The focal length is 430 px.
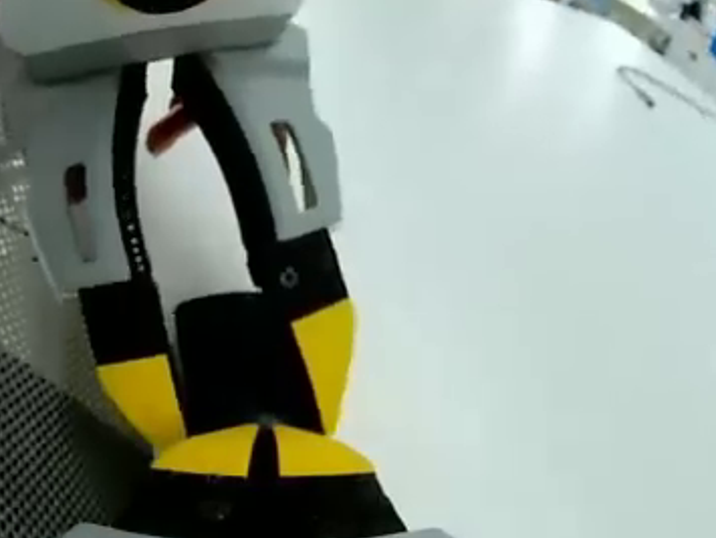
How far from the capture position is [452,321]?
189mm

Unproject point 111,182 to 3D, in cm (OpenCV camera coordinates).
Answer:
(-6.4, -2.2, 9.6)

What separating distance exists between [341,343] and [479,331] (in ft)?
0.277

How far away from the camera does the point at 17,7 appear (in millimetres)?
48

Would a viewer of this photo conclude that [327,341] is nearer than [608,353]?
Yes

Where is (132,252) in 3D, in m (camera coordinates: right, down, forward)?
(-0.061, -0.003, 0.104)

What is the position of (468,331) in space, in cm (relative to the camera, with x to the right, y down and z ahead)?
(5.1, 2.8, 18.7)

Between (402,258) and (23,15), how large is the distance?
0.181 metres

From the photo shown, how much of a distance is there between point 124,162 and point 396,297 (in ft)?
0.418

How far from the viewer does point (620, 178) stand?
30.7 cm

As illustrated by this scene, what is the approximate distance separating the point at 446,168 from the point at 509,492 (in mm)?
189

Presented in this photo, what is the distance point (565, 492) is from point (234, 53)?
20.2cm

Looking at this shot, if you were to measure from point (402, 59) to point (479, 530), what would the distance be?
369 millimetres

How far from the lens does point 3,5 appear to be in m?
0.046

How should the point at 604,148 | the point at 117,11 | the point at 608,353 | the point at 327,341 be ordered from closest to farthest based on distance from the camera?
the point at 117,11
the point at 327,341
the point at 608,353
the point at 604,148

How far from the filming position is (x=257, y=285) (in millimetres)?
126

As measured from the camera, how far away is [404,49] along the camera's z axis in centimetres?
38.1

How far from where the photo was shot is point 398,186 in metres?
0.240

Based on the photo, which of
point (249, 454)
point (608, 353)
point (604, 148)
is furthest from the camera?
point (604, 148)

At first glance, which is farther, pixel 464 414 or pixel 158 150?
pixel 464 414

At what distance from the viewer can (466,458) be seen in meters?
0.150

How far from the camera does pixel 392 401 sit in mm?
160

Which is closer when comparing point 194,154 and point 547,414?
point 547,414
